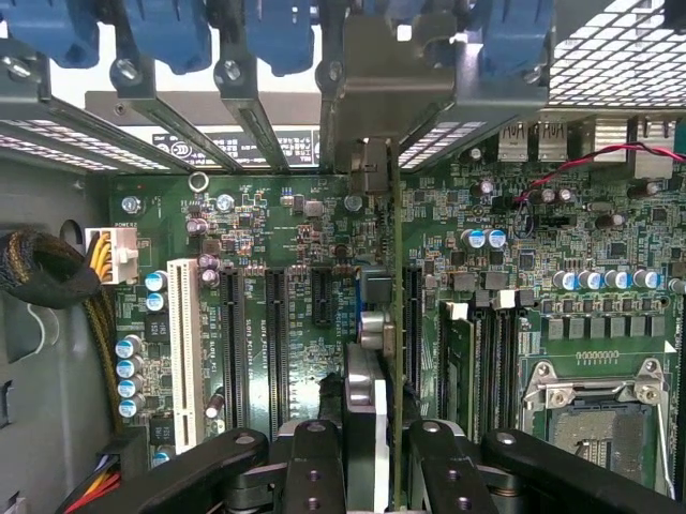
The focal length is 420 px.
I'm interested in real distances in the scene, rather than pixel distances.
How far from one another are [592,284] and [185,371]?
18.9 cm

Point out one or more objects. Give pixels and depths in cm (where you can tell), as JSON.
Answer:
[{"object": "gpu", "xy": [370, 353]}, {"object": "motherboard", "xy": [278, 246], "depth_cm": 19.4}]

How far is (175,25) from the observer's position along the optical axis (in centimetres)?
7.0

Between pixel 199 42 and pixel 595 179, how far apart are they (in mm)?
191

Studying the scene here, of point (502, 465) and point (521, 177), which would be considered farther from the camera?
point (521, 177)

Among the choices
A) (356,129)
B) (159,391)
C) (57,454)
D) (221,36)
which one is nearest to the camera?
(221,36)

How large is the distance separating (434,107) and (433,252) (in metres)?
0.110

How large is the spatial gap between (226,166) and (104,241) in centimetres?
5.7

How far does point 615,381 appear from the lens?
204mm

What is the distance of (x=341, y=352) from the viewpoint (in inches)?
7.85

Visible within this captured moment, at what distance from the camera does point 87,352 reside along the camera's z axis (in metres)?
0.180

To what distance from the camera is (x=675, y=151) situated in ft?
0.642

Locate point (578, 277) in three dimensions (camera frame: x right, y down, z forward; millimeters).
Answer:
(114, 8, 202)

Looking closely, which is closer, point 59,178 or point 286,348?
point 59,178

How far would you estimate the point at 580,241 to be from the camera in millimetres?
202

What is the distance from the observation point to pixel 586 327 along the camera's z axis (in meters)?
0.202

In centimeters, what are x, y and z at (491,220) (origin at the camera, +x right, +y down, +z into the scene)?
(7.0, -2.0, 19.9)

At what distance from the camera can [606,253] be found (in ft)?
0.666
